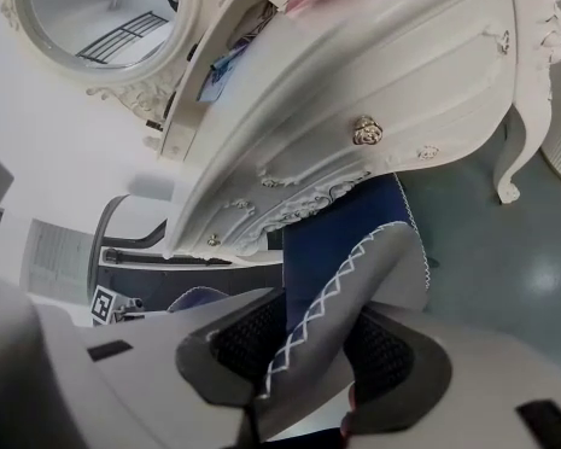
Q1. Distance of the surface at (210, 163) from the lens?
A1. about 21.7 centimetres

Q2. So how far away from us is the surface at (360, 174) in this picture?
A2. about 24.2 centimetres

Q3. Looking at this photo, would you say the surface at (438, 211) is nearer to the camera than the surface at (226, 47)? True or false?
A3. false

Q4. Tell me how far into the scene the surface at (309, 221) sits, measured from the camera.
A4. about 37.5 centimetres

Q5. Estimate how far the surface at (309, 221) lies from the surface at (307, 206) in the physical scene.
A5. about 4.1 centimetres

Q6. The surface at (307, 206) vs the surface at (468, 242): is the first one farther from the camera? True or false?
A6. false

